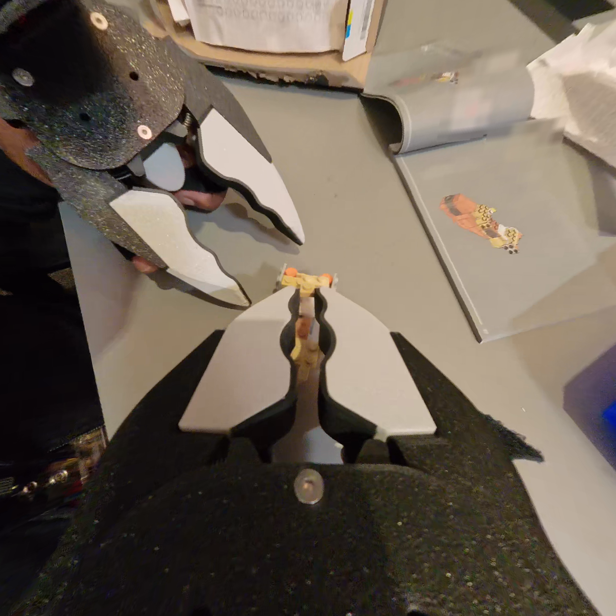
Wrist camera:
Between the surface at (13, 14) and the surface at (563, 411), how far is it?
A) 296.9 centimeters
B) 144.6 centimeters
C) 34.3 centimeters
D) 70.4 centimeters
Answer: C
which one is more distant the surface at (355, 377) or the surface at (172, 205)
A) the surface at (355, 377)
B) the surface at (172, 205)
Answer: B
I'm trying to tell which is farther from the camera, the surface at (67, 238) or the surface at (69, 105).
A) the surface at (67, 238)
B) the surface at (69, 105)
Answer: A
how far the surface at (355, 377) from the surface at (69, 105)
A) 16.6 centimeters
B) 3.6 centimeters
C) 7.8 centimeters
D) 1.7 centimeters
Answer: A
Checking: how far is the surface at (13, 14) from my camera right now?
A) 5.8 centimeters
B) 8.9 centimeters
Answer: B
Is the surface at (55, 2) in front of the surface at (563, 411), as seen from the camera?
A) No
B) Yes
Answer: B
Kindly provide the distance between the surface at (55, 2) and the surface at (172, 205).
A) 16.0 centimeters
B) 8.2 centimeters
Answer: B
